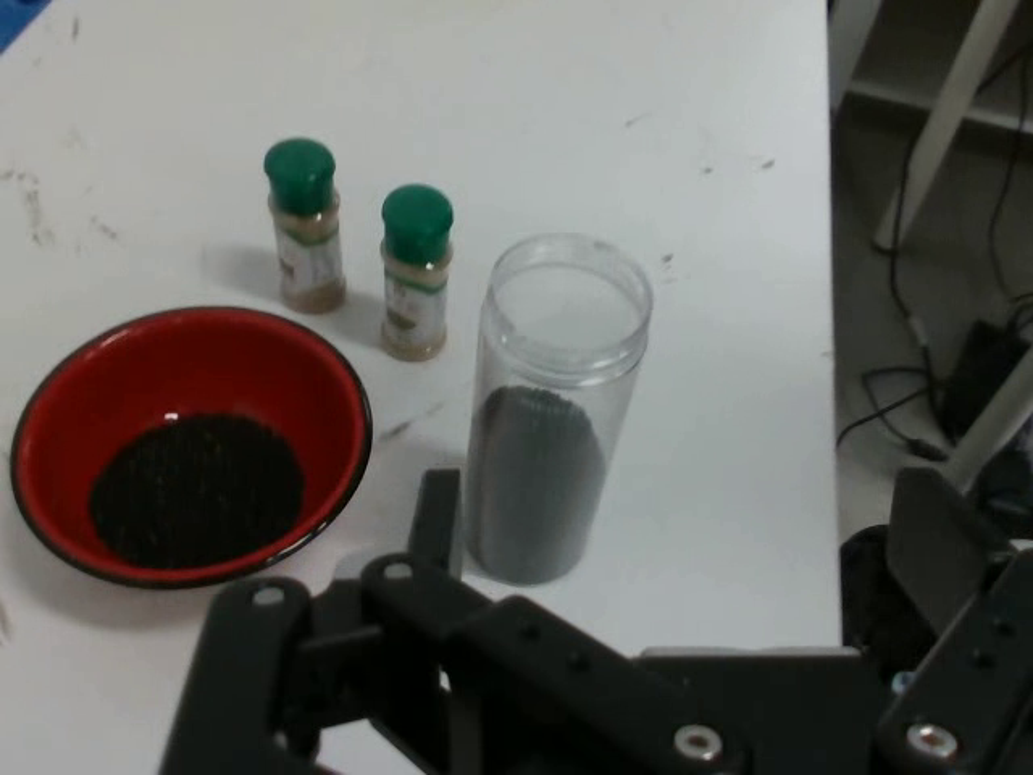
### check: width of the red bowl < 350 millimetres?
Yes.

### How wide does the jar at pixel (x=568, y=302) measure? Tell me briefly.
About 60 millimetres, judging by the image.

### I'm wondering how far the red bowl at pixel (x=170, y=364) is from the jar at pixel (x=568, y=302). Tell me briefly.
approx 237 millimetres

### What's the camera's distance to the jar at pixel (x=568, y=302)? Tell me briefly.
It's roughly 363 millimetres from the lens.

